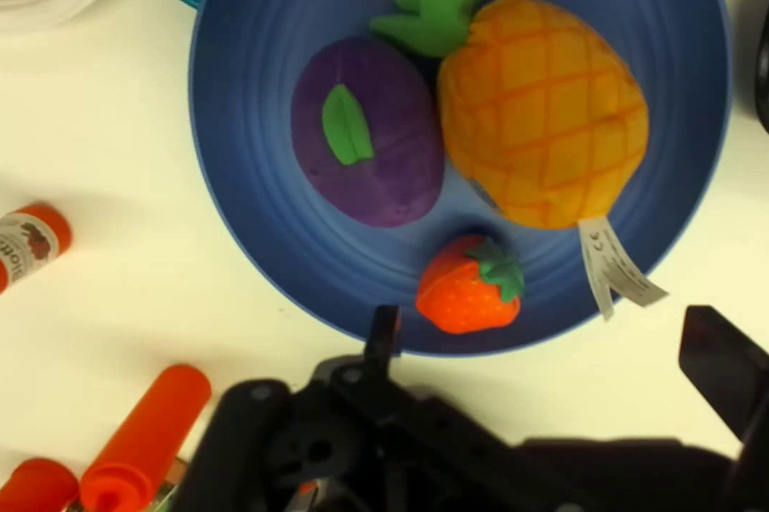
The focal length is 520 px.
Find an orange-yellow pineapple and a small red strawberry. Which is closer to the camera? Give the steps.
Orange-yellow pineapple: pixel (549, 128), depth ≈ 19.6 cm
Small red strawberry: pixel (463, 298), depth ≈ 26.0 cm
Comparison: 19.6 < 26.0
Answer: orange-yellow pineapple
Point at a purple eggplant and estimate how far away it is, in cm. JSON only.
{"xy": [399, 149], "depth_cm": 21.8}
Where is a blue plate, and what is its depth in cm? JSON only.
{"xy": [240, 213], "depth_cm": 27.2}
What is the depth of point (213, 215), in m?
0.300
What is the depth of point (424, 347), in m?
0.295
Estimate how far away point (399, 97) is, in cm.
21.5
